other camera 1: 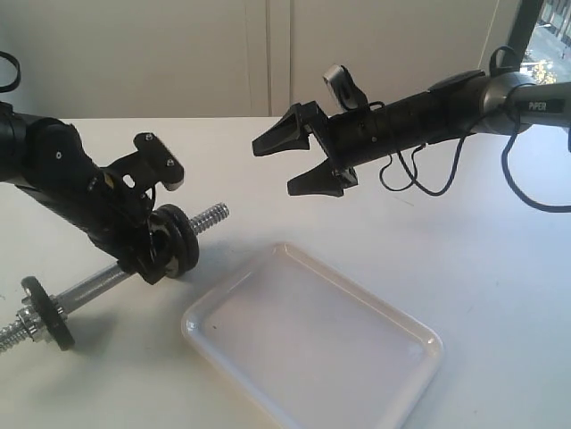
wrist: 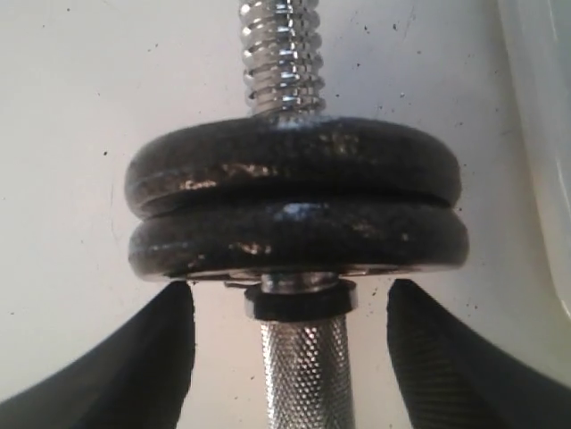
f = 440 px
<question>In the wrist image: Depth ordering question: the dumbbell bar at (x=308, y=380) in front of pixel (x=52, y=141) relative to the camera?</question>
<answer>yes</answer>
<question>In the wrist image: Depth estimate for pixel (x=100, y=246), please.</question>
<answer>20.2 cm</answer>
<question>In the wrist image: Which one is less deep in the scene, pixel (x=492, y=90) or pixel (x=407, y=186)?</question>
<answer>pixel (x=407, y=186)</answer>
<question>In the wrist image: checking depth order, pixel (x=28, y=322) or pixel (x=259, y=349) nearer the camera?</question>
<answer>pixel (x=259, y=349)</answer>
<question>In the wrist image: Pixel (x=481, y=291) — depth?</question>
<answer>15.6 cm</answer>
